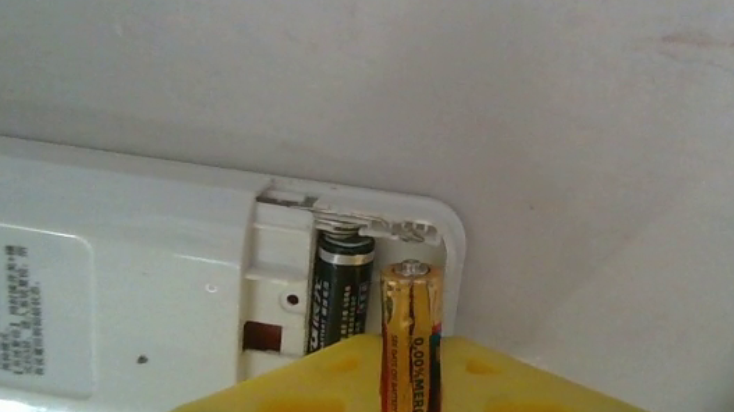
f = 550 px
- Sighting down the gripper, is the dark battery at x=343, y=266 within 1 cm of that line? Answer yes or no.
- No.
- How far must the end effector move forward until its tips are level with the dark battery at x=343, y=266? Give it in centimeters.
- Roughly 0.6 cm.
